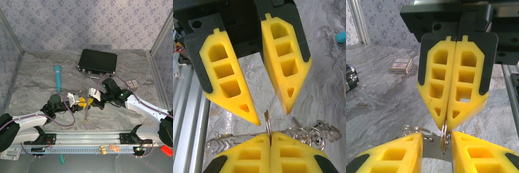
Give me the side offset to the silvery key @ <225, 138>, measured from the fingertips.
Measured sideways from the fingers, the position of the silvery key @ <225, 138> is 7.6 cm left.

Looking at this photo, what's the depth of the silvery key @ <225, 138>?
In this image, the depth of the silvery key @ <225, 138> is roughly 24.1 cm.

